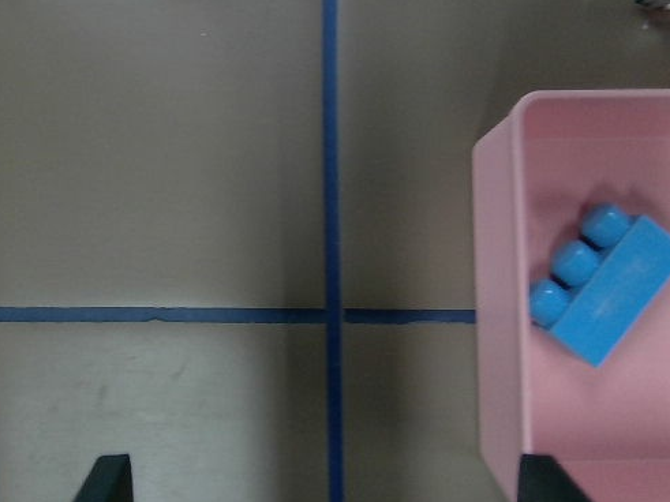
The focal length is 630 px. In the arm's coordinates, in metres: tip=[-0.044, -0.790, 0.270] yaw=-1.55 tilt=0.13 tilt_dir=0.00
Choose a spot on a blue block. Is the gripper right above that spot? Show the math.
Blue block: at (584, 313)
Where the gripper would land: (301, 325)
Gap right in the image ≈ 0.184 m
Gap up in the image ≈ 0.007 m
Image right, in the arm's axes = (cos(yaw), sin(yaw)) = (cos(-1.55), sin(-1.55)) = (0.021, -1.000)
Image up, in the arm's axes = (-sin(yaw), cos(yaw)) = (1.000, 0.021)
Move = gap right × image right + gap up × image up = 0.184 × (0.021, -1.000) + 0.007 × (1.000, 0.021) = (0.011, -0.184) m
Goal = tip + move = (-0.044, -0.790) + (0.011, -0.184) = (-0.033, -0.974) m
Distance to move = √(0.011² + (-0.184)²) = 0.184 m
Lined up (within 0.02 m)? 0.184 ≥ 0.02, so no
